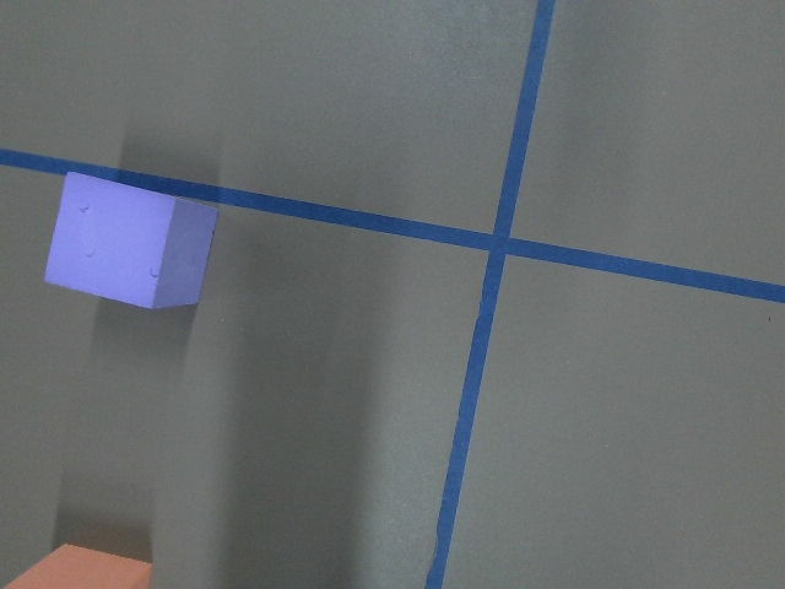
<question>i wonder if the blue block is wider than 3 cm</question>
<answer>Yes</answer>
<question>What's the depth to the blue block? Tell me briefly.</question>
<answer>Somewhere near 29.6 cm.</answer>
